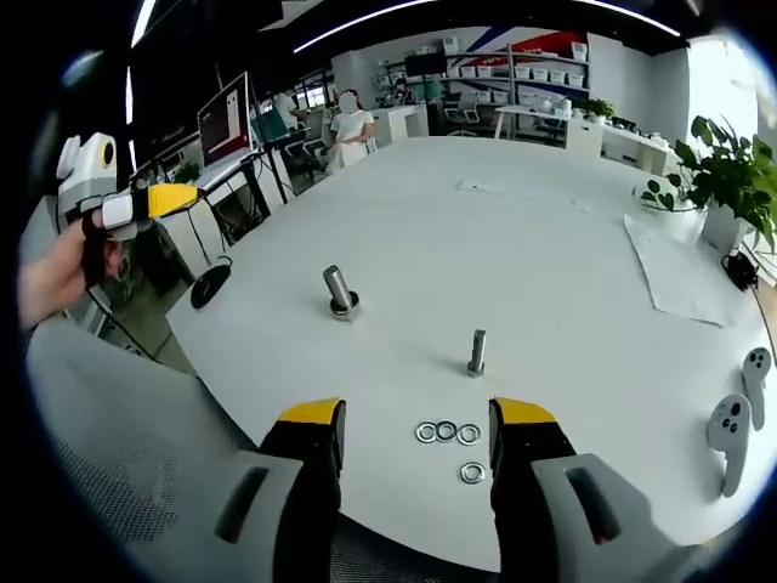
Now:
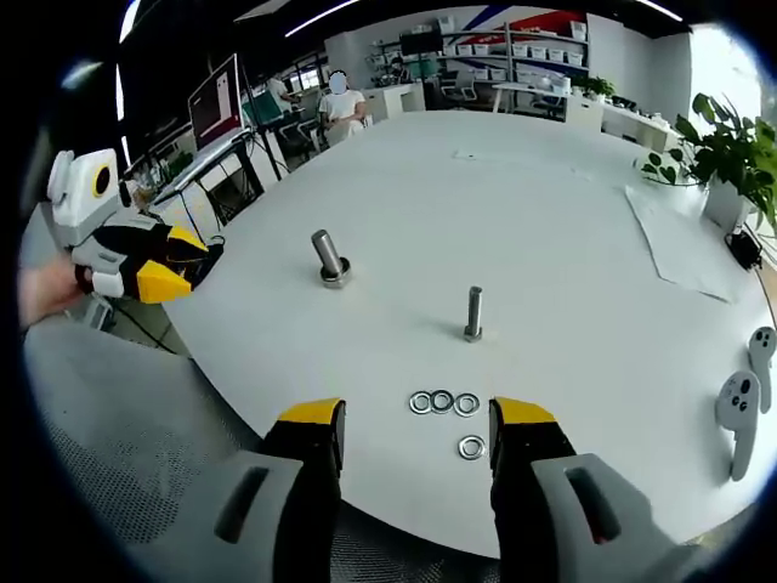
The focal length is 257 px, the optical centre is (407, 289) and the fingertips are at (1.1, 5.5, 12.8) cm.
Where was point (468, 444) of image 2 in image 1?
[470, 470]
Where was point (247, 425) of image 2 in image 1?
[250, 441]
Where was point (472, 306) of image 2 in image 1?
[476, 346]
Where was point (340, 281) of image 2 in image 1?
[349, 314]
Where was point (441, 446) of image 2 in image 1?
[444, 472]
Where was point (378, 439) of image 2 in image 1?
[385, 463]
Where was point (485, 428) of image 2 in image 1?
[485, 454]
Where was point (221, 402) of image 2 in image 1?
[226, 419]
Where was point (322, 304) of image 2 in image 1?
[331, 335]
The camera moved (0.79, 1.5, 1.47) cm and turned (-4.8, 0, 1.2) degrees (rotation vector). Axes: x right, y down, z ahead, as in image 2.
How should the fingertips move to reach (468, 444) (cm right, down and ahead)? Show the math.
Match in image 1: (470, 470)
Lens distortion: too large to triangulate
Depth by eye ~ 15.8 cm
Right of the camera ~ 4.5 cm
Down from the camera ~ 11.3 cm
Offset = (right, down, depth) - fingertips = (4.5, 11.3, 15.8) - (1.1, 5.5, 12.8) = (3.4, 5.8, 3.0) cm
Between the fingers? no
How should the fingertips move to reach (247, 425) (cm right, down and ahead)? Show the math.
Match in image 1: (250, 441)
Lens distortion: too large to triangulate
Depth by eye ~ 18.8 cm
Right of the camera ~ -15.7 cm
Down from the camera ~ 13.4 cm
Offset = (right, down, depth) - fingertips = (-15.7, 13.4, 18.8) - (1.1, 5.5, 12.8) = (-16.8, 7.9, 6.0) cm
Between the fingers? no
